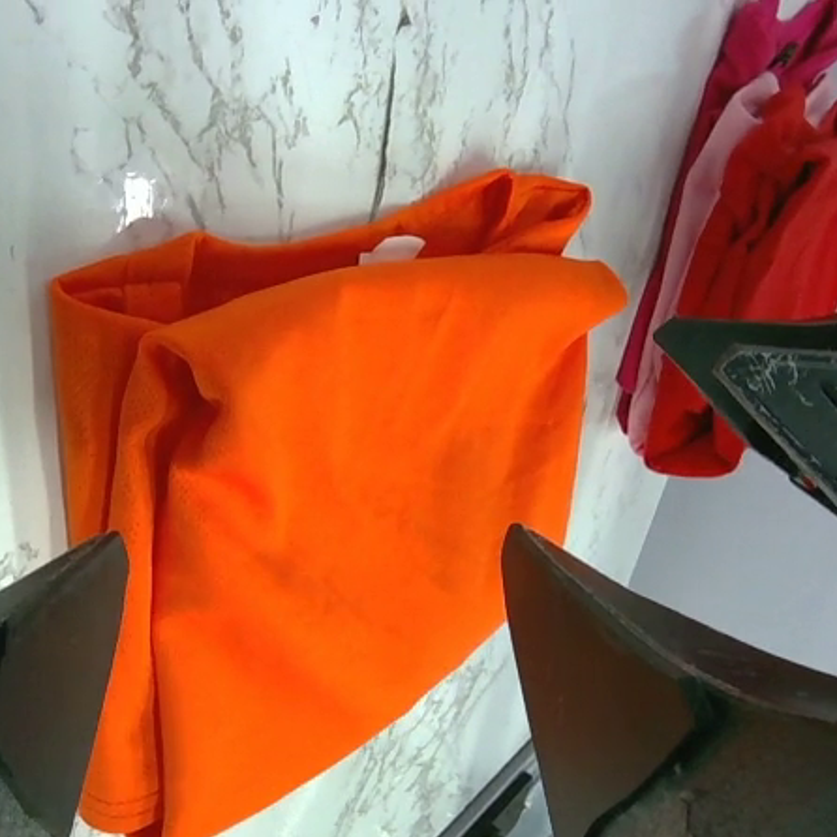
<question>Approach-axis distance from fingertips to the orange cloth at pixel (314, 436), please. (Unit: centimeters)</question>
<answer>roughly 5.0cm</answer>
